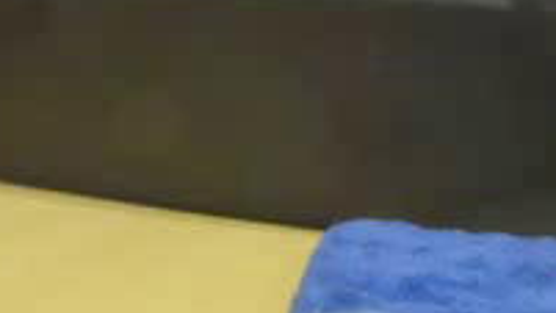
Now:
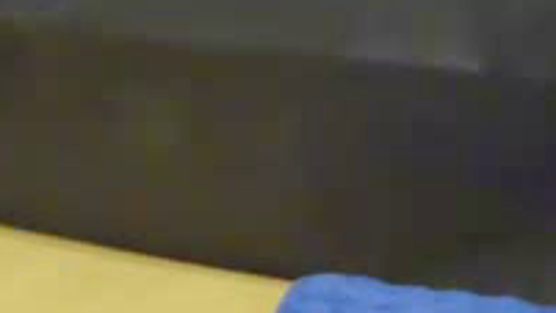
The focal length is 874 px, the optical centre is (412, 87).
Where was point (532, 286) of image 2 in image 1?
out of view
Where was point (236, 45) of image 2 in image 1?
out of view
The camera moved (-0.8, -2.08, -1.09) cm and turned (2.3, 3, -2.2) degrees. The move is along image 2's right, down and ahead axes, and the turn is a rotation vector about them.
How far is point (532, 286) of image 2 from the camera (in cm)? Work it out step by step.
Match in image 1: out of view, so can't triangulate
Estimated depth ~ 62.9 cm
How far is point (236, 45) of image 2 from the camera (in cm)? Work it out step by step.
Match in image 1: out of view, so can't triangulate
Estimated depth ~ 62.3 cm
